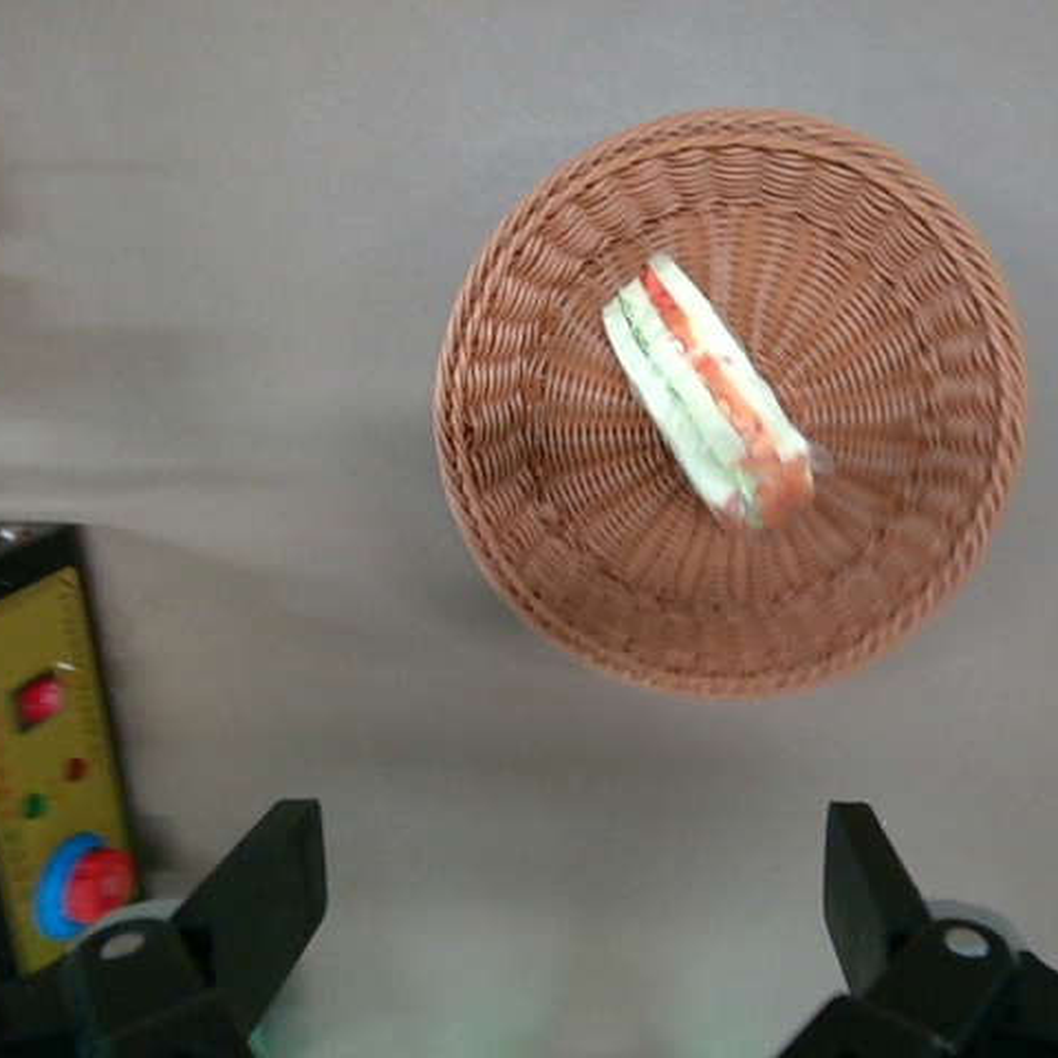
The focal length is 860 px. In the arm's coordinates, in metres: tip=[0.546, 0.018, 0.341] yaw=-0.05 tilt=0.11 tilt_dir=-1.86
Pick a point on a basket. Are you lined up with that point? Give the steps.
Basket: at (862, 296)
Going straight down, the gripper lands at: (633, 479)
Offset right in the picture ≈ 0.121 m
Offset up in the picture ≈ 0.096 m
Picture right, in the arm's axes = (cos(yaw), sin(yaw)) = (cos(-0.05), sin(-0.05)) = (0.999, -0.050)
Picture up, in the arm's axes = (-sin(yaw), cos(yaw)) = (0.050, 0.999)
Move = offset right · picture right + offset up · picture up = 0.121 · (0.999, -0.050) + 0.096 · (0.050, 0.999) = (0.126, 0.090) m
Goal = tip + move = (0.546, 0.018) + (0.126, 0.090) = (0.672, 0.108) m
Distance to move = √(0.126² + 0.090²) = 0.155 m
Lined up (within 0.02 m)? 0.155 ≥ 0.02, so no
